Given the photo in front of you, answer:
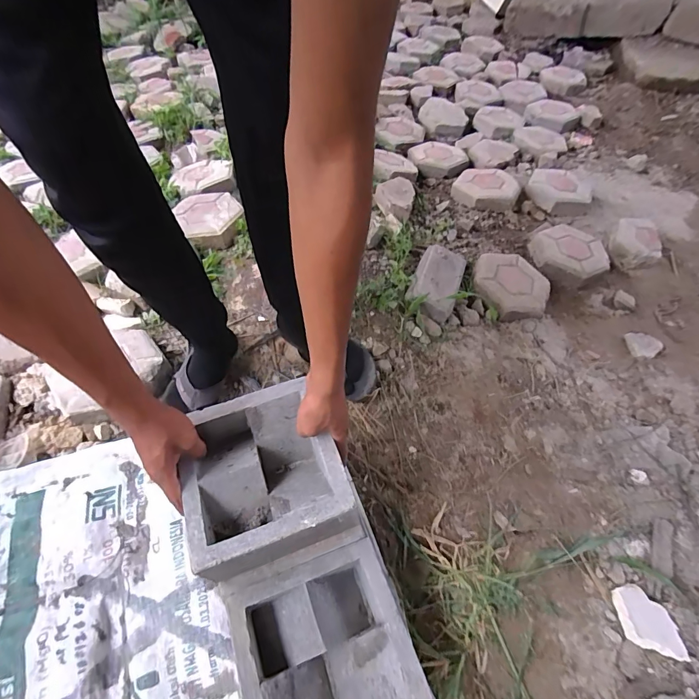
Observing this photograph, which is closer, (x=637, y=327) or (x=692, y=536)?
(x=692, y=536)

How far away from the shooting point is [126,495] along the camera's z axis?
0.68 meters

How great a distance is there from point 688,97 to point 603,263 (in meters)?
1.25

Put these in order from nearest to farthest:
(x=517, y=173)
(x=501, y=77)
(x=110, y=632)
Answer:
1. (x=110, y=632)
2. (x=517, y=173)
3. (x=501, y=77)

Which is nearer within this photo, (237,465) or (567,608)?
(237,465)

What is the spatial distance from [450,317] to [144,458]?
70.4 cm

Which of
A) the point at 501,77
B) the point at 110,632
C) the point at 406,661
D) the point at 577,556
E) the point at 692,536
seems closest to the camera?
the point at 406,661

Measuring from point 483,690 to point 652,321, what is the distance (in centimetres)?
99.7

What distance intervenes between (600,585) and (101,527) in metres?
0.80

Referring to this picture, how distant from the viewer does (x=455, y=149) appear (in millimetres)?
1430

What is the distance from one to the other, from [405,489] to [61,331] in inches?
21.55

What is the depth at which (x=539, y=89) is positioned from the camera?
1764 millimetres

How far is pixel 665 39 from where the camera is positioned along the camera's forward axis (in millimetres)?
1758

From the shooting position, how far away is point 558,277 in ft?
3.58

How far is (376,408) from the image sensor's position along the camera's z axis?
77.4cm

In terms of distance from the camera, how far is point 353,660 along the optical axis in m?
0.49

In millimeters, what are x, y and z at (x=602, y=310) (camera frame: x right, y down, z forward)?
(697, -106, 1083)

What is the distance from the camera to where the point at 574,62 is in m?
1.90

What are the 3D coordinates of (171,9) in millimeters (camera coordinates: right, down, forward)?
(-874, -1666, 1930)

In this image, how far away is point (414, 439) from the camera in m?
0.74

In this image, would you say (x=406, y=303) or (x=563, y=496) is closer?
(x=563, y=496)

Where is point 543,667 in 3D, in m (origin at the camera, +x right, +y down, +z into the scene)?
(0.265, 0.433, 0.537)

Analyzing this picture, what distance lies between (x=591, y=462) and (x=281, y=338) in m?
0.69
